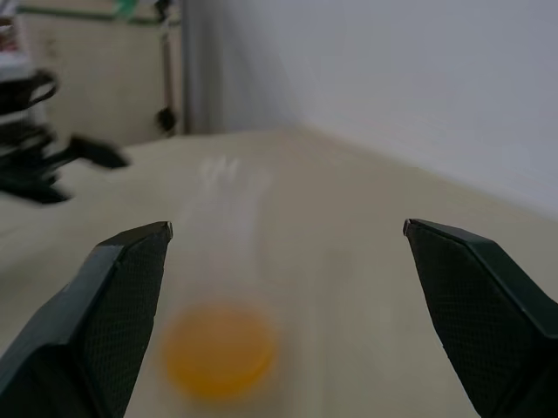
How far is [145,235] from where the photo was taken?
0.276 ft

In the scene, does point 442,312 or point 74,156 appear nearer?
point 442,312

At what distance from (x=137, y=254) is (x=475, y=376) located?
75 millimetres

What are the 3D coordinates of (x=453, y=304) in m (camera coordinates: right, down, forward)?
(0.040, 0.021, 0.075)

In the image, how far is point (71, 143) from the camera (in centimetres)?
31.0

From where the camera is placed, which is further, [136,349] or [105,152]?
[105,152]

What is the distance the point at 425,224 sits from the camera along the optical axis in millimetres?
92

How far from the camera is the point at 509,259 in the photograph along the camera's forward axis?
69mm

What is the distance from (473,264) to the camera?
7.0cm

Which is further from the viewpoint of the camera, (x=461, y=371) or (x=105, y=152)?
(x=105, y=152)

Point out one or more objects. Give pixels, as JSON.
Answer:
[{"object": "beige cabinet", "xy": [96, 77]}]

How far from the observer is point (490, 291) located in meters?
0.07

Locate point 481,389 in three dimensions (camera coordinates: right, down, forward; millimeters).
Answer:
(41, 36, 67)

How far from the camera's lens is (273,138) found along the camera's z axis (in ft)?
2.77

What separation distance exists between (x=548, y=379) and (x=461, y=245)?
28mm

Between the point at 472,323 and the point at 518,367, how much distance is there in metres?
0.01

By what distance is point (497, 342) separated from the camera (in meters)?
0.06
